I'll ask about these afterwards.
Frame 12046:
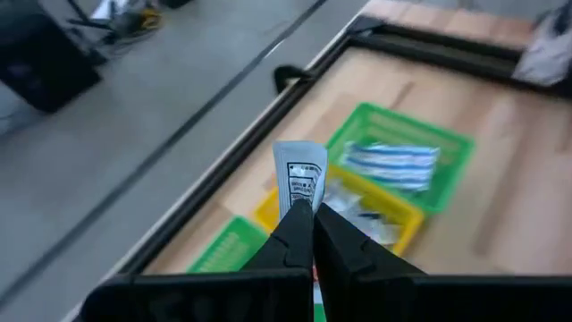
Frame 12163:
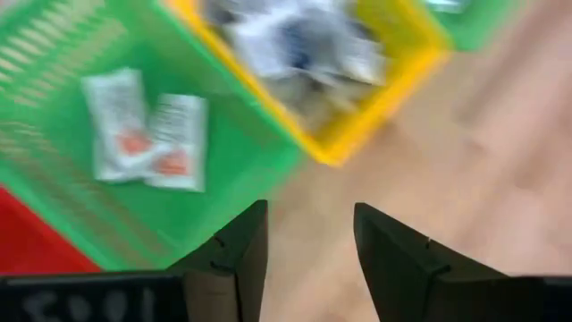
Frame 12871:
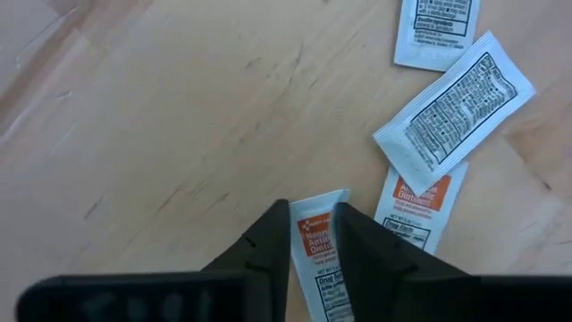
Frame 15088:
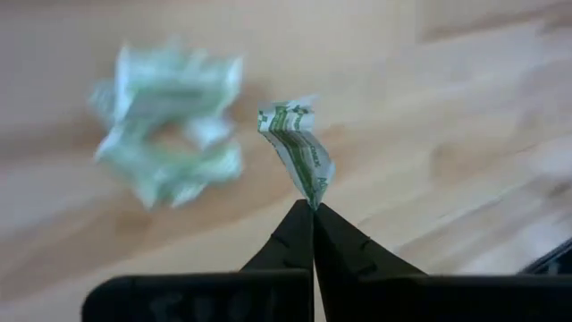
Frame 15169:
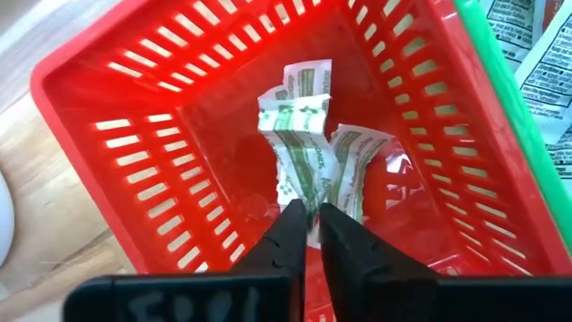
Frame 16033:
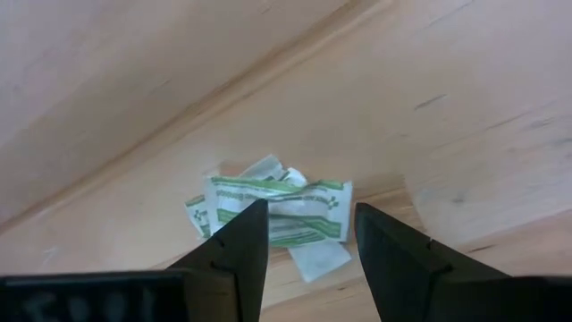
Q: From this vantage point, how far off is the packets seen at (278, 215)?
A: I'd say 4.8 in.
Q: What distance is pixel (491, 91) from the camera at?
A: Roughly 3.8 in from the viewpoint.
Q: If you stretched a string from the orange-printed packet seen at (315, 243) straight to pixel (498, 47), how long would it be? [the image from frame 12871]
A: Somewhere around 4.0 in.
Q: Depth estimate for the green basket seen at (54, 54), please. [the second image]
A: 6.4 in, roughly.
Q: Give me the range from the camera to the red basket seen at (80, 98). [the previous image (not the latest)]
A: Close to 3.7 in.
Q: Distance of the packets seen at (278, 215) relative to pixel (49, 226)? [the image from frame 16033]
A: Roughly 5.0 in in a straight line.
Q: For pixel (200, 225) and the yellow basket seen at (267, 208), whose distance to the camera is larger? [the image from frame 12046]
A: My answer is pixel (200, 225).
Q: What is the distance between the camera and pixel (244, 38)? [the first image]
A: Estimated at 90.8 in.
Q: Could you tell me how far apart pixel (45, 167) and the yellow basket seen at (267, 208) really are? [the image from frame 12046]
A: About 84.7 in.
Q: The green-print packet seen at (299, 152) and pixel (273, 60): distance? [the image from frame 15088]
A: Straight line: 3.2 in.
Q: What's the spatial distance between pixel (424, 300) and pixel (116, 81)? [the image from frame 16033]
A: About 5.1 in, straight-line.
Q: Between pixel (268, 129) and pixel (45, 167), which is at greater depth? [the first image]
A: Farther: pixel (45, 167)
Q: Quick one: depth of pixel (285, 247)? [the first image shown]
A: Roughly 2.7 in.
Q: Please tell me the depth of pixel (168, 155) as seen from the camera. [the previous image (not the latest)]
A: Looks like 4.8 in.
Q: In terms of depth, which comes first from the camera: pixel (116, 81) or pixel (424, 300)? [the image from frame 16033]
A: Pixel (424, 300) is closest.
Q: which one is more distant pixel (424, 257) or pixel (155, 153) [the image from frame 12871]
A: The farther one is pixel (155, 153).
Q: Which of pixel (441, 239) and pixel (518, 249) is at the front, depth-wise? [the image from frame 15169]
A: Pixel (518, 249) is nearer the lens.
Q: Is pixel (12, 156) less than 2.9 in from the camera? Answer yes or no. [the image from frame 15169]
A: No.
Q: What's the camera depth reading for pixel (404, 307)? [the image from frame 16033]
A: About 2.8 in from the camera.
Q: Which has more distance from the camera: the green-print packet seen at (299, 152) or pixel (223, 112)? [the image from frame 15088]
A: Farther: pixel (223, 112)
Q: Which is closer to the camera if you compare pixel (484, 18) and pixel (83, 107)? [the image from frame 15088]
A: Looks like pixel (83, 107).
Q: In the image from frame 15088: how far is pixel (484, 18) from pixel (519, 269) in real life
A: About 13.6 in apart.
